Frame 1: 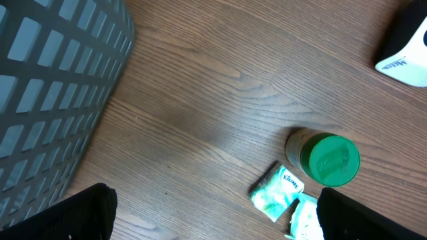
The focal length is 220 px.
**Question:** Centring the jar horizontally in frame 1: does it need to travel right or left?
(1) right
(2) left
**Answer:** (2)

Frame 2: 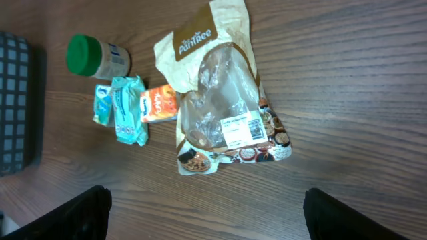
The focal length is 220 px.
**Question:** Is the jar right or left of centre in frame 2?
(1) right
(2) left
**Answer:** (2)

